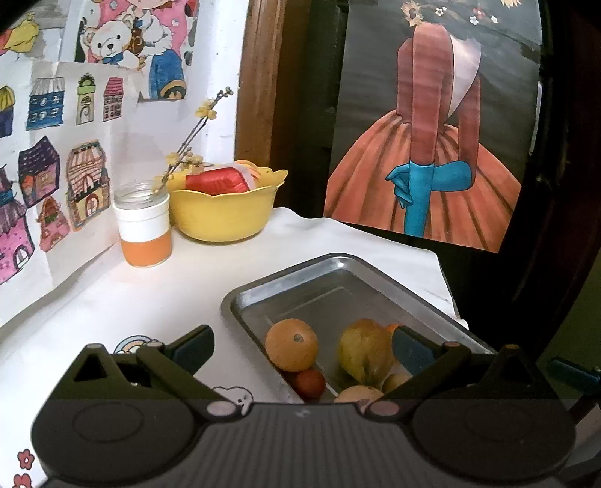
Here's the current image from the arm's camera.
[request] For my depth test, please say which of the surface at <83, 120> and the surface at <180, 100> is the farther object. Answer in a sentence.
[reply] The surface at <180, 100> is the more distant one.
[request] Estimate the camera's range to the white table at pixel <132, 300>. I need it in cm. Tell me briefly.
[reply] Somewhere near 29.1 cm.
[request] Am I right that the surface at <165, 84> is closer to the camera than the surface at <168, 316>, or not?
[reply] No
[request] Please tell me the depth of the surface at <337, 59> as seen from the camera. I need it in cm. Tell me briefly.
[reply] 58.0 cm.
[request] I need the depth offset of the surface at <435, 238> relative to the surface at <481, 167>, please. I need it in cm. Tell me briefly.
[reply] Roughly 12.9 cm.
[request] How far does the white table at pixel <132, 300> sit from the surface at <180, 100> (cm)? Tell me briefly.
[reply] Around 35.4 cm.
[request] Judging from the image, how far is the surface at <165, 84> from the surface at <481, 167> (cm)? Tell me briefly.
[reply] Roughly 79.7 cm in a straight line.
